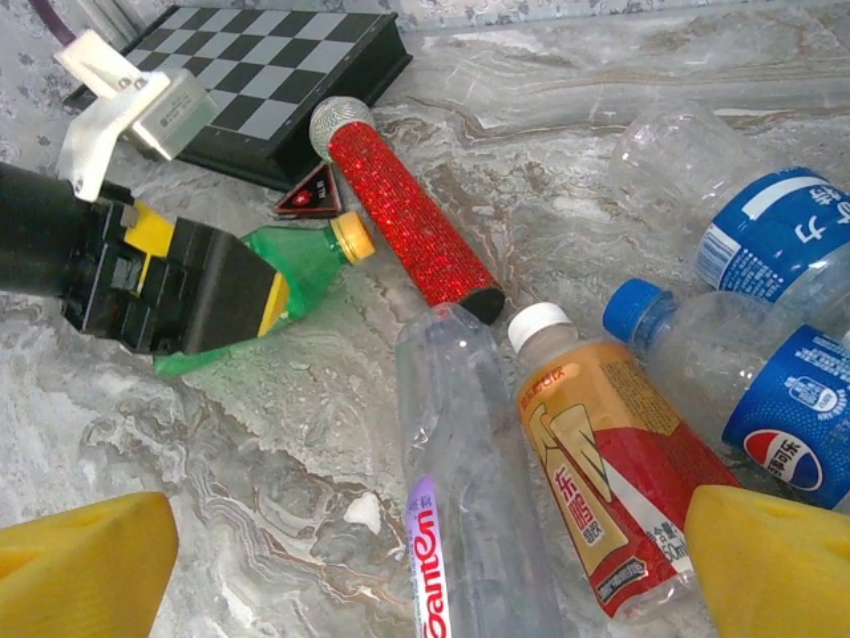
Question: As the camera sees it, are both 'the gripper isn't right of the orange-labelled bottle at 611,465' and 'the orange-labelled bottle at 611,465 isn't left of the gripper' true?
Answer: Yes.

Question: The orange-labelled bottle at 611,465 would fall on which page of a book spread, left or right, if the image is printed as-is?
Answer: Right.

